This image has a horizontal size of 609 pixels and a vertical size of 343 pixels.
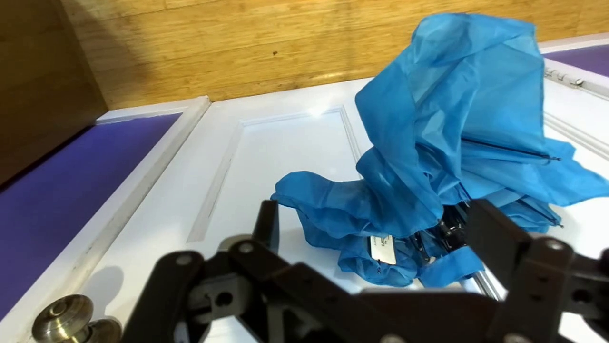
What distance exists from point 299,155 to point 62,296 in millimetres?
472

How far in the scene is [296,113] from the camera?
992mm

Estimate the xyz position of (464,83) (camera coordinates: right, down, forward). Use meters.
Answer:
(0.140, -0.081, 0.312)

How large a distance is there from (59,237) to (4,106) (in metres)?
0.47

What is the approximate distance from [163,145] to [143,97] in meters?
0.47

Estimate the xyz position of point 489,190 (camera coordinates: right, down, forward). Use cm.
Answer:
(19.2, 1.7, 36.8)

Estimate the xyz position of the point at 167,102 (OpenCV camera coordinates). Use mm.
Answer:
(-491, -249, 1222)

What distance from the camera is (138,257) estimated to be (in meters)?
0.50

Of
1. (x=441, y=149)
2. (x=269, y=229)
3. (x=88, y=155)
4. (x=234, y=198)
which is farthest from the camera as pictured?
(x=88, y=155)

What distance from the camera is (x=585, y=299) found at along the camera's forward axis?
11.3 cm

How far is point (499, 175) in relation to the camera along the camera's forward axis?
1.195 feet

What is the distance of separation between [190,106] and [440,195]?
0.95m

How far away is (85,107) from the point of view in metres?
1.10

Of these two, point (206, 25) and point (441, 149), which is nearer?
point (441, 149)

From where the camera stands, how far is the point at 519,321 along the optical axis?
7.4 cm

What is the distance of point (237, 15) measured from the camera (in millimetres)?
1093

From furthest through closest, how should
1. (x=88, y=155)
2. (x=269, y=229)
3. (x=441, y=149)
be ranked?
(x=88, y=155) → (x=441, y=149) → (x=269, y=229)

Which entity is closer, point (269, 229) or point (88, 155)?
point (269, 229)

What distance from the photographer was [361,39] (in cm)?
114.8

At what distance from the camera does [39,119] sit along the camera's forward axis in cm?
91.3

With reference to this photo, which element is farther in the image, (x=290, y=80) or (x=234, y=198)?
(x=290, y=80)

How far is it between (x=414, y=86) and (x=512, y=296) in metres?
0.28

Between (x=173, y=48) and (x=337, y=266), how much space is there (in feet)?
3.29
